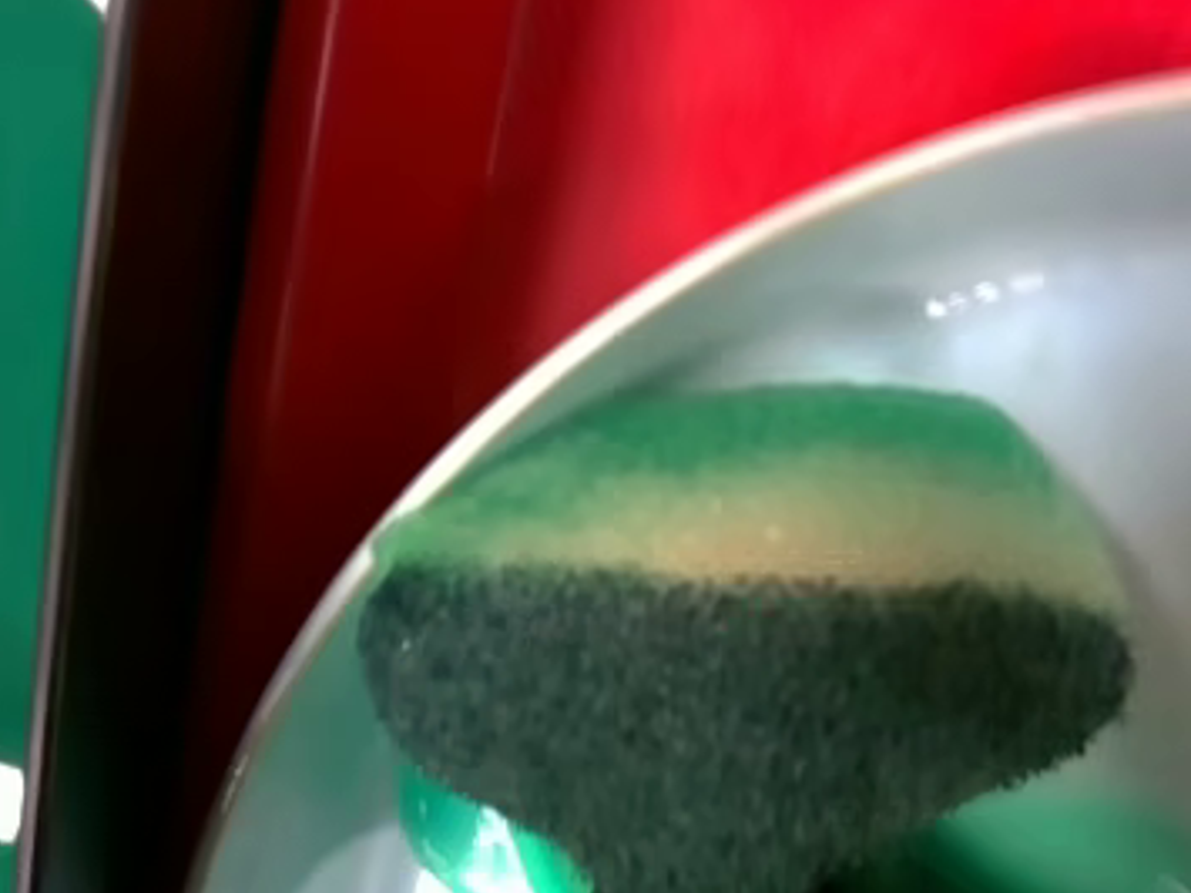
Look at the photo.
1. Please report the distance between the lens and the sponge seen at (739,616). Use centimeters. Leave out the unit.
7.0
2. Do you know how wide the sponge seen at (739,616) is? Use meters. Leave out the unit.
0.048
